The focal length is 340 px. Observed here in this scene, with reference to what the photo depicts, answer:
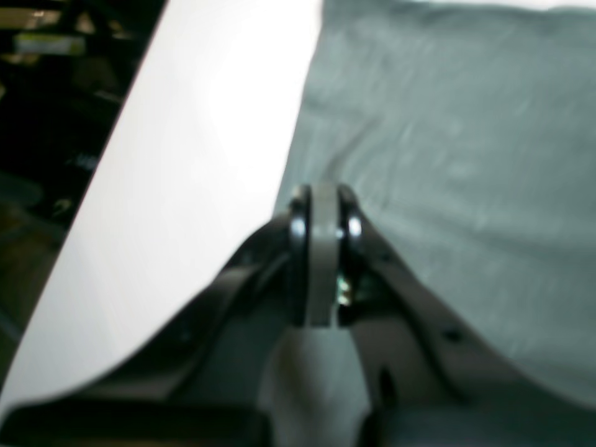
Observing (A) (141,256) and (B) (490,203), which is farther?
(A) (141,256)

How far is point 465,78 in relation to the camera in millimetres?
195

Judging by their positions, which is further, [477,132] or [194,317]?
[477,132]

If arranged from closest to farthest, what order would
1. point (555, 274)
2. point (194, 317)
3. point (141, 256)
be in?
point (194, 317)
point (555, 274)
point (141, 256)

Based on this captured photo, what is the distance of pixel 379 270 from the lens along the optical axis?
81 millimetres

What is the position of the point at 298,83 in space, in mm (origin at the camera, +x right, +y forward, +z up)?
(1, 231, 95)

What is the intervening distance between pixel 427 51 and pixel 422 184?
0.282 ft

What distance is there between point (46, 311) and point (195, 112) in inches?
7.38

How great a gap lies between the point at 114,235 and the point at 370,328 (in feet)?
0.751

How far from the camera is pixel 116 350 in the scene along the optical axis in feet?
0.776

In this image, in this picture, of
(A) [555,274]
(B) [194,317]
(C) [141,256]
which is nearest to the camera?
(B) [194,317]

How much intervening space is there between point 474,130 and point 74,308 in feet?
0.972

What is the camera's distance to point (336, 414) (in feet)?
0.605

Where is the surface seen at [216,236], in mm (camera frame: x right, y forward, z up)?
(-54, 229, -9)

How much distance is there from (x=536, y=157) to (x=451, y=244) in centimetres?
6.6

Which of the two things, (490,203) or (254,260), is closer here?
(254,260)

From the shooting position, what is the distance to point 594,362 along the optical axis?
0.493 ft

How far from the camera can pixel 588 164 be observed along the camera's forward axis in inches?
6.57

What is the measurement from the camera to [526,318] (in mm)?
162

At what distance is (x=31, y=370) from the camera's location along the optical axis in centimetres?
25.6

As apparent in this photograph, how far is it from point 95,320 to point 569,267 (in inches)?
11.68

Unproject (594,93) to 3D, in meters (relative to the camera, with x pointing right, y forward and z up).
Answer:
(0.160, 0.172, 0.070)

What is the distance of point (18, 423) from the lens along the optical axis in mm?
41
